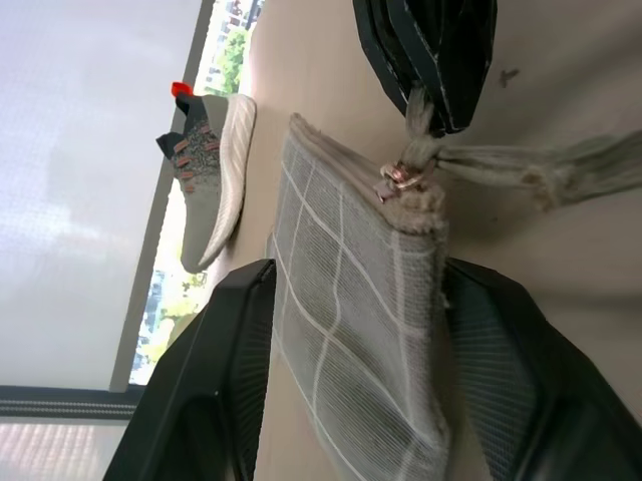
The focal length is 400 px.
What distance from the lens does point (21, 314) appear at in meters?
0.67

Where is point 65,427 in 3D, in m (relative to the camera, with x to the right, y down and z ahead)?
(-0.425, 0.308, 0.657)

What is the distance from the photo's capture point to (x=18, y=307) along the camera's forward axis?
67.1 cm

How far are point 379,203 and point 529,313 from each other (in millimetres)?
39

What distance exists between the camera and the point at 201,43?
2.789 feet

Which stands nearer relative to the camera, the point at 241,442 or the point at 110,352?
the point at 241,442

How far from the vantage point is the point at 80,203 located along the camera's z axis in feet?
2.39

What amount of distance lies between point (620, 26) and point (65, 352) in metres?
0.82

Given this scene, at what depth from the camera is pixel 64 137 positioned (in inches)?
28.57

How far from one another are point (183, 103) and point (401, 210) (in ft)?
1.57

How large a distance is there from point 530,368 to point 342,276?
7.0 cm

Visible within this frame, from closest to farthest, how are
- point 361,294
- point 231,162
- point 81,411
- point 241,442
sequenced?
1. point 241,442
2. point 361,294
3. point 231,162
4. point 81,411

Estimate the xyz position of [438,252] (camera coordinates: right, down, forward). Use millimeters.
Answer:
(24, 2, 80)

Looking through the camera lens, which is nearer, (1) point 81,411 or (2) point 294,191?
(2) point 294,191

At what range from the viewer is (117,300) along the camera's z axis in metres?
0.73

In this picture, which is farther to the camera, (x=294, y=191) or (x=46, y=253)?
(x=46, y=253)

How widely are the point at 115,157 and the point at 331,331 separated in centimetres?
76.2

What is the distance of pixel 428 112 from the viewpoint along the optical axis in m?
0.09

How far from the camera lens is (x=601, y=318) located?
0.07 m

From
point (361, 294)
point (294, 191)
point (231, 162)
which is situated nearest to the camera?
point (361, 294)

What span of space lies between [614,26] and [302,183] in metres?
0.10

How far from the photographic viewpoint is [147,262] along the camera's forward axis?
756 mm

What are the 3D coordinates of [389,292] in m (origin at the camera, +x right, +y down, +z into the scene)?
(0.016, 0.011, 0.090)
